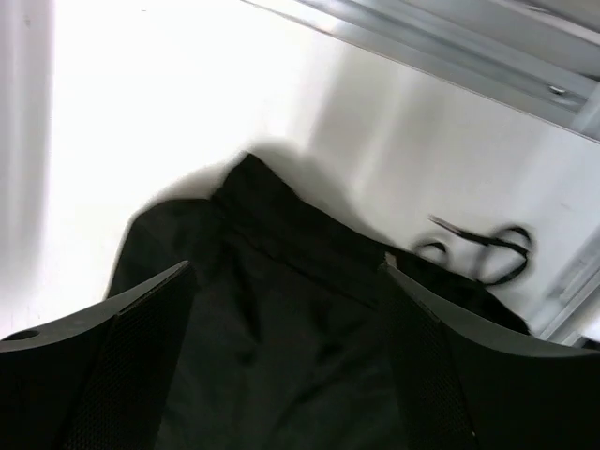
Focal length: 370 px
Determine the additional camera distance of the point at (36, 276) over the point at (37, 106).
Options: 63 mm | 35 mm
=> 63 mm
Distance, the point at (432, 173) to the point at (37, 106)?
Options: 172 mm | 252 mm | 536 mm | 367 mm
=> 252 mm
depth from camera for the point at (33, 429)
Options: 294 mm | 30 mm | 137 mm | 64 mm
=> 64 mm
